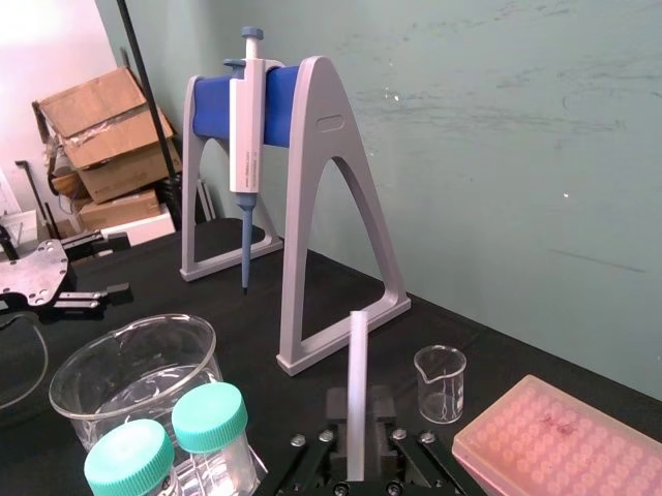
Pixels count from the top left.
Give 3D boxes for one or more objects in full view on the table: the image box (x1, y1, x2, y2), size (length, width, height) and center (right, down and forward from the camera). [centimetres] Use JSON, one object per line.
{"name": "small glass beaker", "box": [414, 345, 467, 424], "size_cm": [3.8, 3.5, 4.7], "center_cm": [8.7, 10.9, 32.0]}

